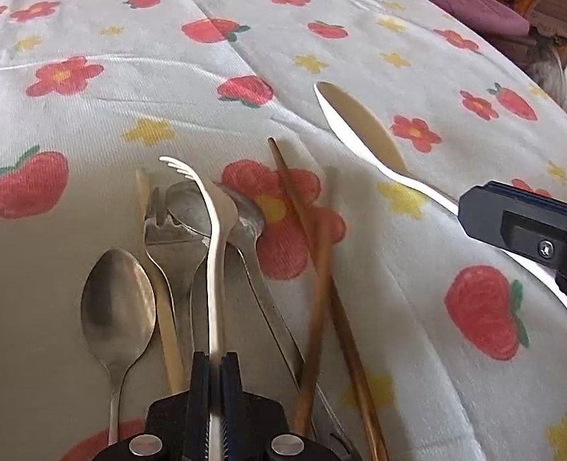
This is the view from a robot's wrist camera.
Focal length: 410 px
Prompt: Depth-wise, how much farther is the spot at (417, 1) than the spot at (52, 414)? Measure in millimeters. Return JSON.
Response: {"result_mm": 328}

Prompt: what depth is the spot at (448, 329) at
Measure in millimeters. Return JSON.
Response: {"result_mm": 167}

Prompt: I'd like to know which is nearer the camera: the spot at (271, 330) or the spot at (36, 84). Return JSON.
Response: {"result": "spot at (271, 330)"}

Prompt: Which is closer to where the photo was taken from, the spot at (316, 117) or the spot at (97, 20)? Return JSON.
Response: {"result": "spot at (316, 117)"}

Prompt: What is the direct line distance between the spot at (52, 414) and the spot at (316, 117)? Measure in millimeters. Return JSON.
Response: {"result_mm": 210}

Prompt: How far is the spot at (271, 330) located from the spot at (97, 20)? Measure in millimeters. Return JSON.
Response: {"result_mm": 312}

